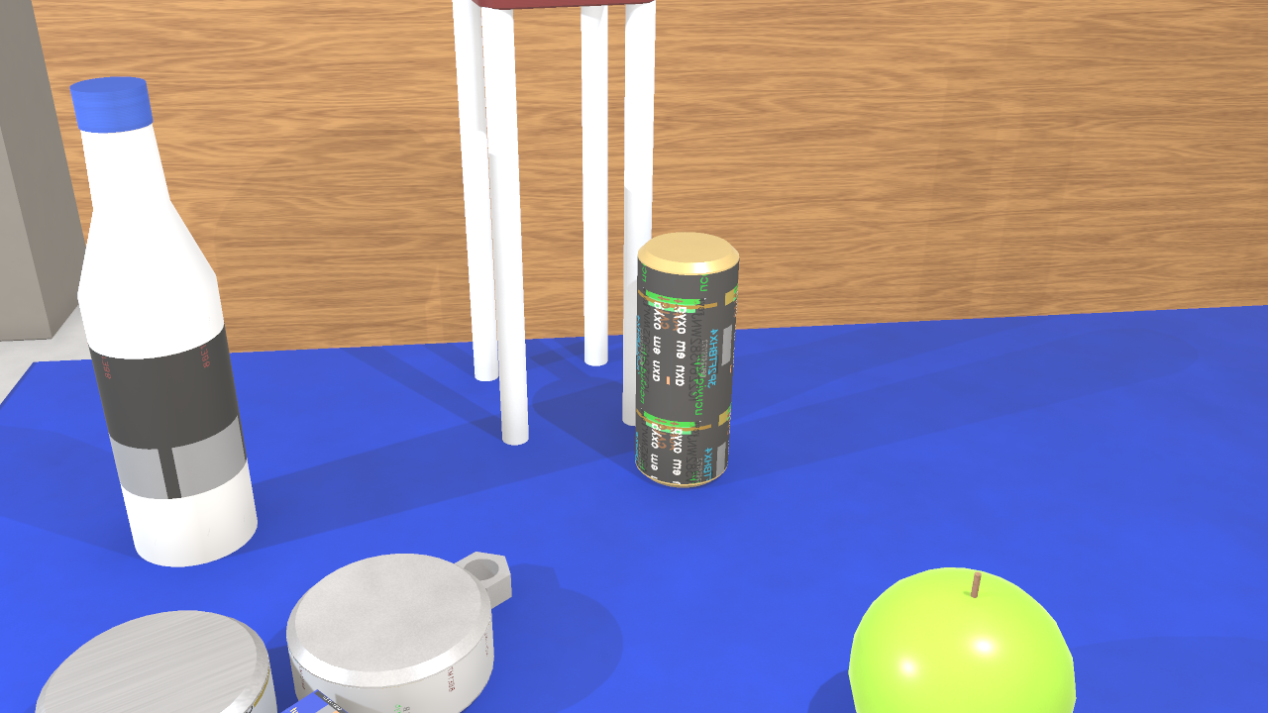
Please tell me whether the bottle @ (x=158, y=343) or the point at (x=1050, y=176) is farther from the camera. Reply in plain English. It's the point at (x=1050, y=176).
depth of the can @ (x=393, y=636)
Give it in centimeters. Reply in plain English. Roughly 45.7 cm from the viewpoint.
Looking at this photo, what's the depth of the point at (x=163, y=203) in centimeters? Reply in plain English. Roughly 49.7 cm from the viewpoint.
I want to know how far the point at (x=942, y=563) is from the camera. Give it in centimeters. Reply in plain English. Looks like 56.2 cm.
